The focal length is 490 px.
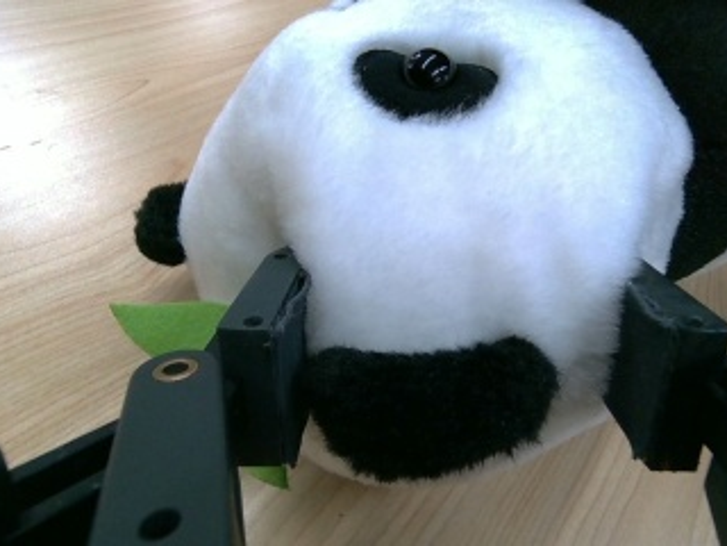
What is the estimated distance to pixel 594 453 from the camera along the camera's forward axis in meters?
0.159

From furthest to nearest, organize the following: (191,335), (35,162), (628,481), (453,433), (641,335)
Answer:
(35,162)
(628,481)
(191,335)
(453,433)
(641,335)

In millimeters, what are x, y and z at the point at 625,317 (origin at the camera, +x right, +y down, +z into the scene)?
(44, 7, 80)

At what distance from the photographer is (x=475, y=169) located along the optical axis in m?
0.094

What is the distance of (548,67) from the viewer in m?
0.097

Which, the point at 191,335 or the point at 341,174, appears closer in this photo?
the point at 341,174

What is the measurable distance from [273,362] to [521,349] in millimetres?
49

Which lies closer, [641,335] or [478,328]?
[641,335]

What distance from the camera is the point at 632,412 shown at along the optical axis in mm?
77

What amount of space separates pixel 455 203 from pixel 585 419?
47 millimetres

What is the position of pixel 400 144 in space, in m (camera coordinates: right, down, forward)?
(0.008, -0.025, 0.097)

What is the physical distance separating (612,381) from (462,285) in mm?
32

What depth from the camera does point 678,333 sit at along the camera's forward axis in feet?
0.219

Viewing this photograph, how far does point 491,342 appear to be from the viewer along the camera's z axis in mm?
95

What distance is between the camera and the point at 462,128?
9.6 cm

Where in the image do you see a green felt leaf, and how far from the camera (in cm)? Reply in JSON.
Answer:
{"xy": [164, 326], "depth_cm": 13.6}

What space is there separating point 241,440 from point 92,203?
0.154 m

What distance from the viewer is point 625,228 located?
89mm
